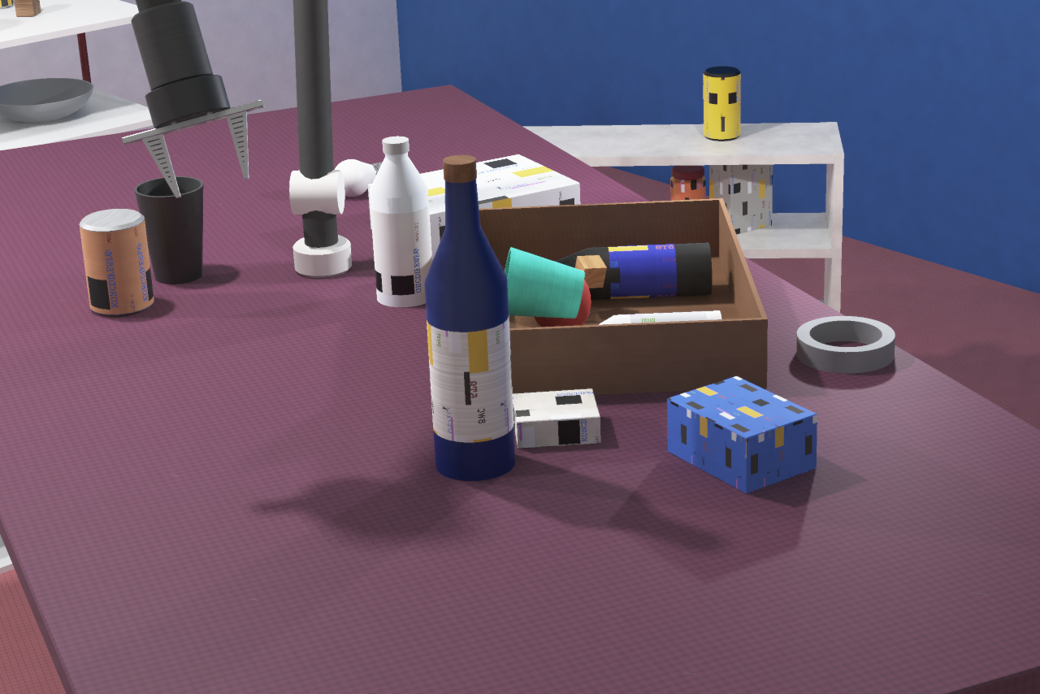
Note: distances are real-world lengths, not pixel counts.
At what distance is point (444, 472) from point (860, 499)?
15.16 inches

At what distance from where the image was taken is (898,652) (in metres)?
1.519

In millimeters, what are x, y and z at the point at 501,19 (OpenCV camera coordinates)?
(-56, -1003, 5999)

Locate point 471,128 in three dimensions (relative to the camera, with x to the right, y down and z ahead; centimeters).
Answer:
(-7.3, -32.9, 294.9)

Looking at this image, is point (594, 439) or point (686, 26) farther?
point (686, 26)

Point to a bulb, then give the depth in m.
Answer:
[357, 175], 2.628 m

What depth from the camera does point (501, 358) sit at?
1.798 metres

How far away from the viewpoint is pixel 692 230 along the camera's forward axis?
7.729ft

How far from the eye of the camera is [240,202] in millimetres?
2653

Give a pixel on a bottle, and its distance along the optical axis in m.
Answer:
(469, 340), 1.775 m

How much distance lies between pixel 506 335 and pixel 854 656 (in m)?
0.465

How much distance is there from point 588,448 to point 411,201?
0.461 meters

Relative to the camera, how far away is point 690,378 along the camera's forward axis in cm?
199.9

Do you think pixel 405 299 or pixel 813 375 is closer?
pixel 813 375

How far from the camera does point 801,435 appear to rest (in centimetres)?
179.9

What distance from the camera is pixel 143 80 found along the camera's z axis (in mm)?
5873

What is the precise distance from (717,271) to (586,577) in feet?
2.468

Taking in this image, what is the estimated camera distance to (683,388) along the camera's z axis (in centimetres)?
200.3

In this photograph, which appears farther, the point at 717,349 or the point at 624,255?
the point at 624,255
